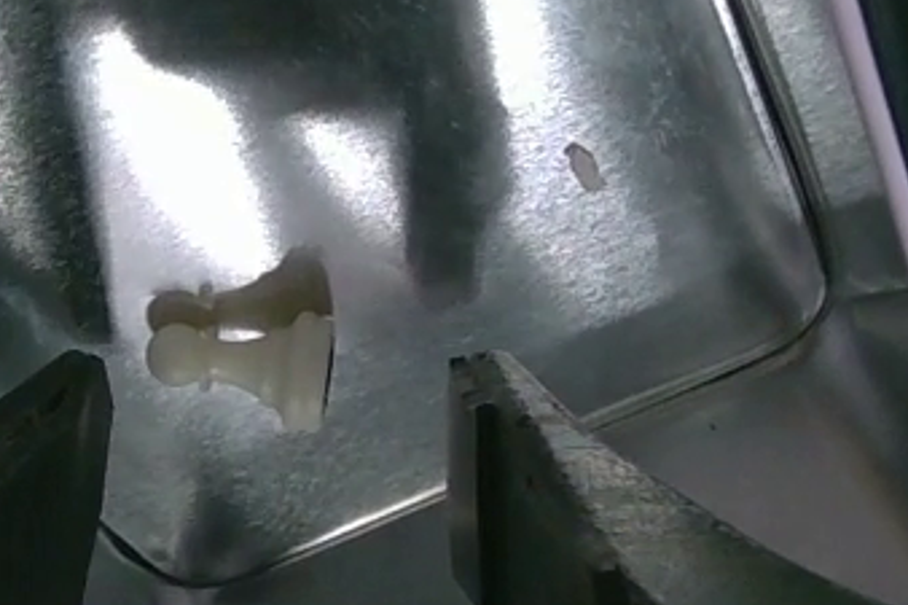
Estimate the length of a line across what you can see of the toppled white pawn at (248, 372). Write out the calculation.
Real size ~ 2.4 cm
Edges: (151, 372), (329, 372)
Size in the image = 329 - 151 = 178 px
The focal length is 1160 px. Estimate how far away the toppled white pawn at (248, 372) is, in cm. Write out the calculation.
Distance from the camera = focal length * real size / size in the image = 1160 * 2.4 / 178 = 15.6 cm
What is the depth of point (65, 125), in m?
0.14
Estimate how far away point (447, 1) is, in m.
0.13
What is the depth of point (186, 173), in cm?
14.1
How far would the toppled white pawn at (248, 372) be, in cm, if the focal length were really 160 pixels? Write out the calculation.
Distance from the camera = focal length * real size / size in the image = 160 * 2.4 / 178 = 2.2 cm
